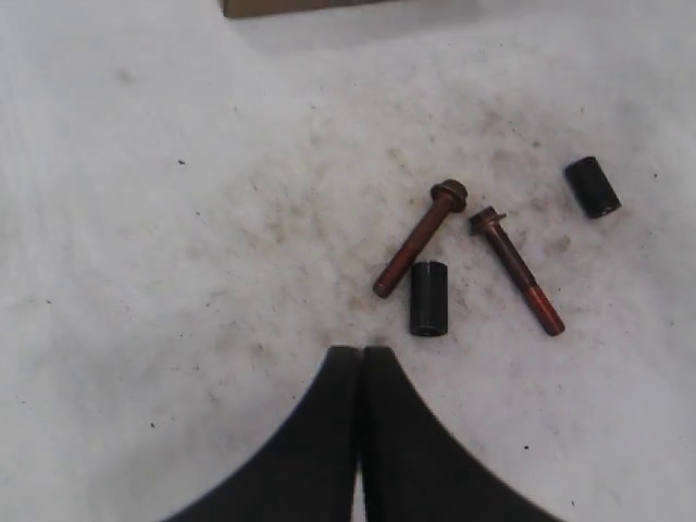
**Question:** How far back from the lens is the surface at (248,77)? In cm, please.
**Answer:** 28.7

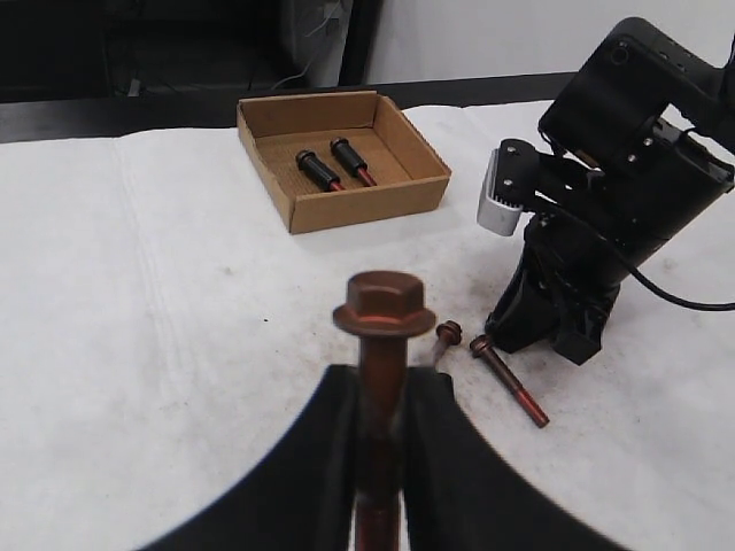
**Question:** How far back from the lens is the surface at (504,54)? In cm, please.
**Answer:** 111.0

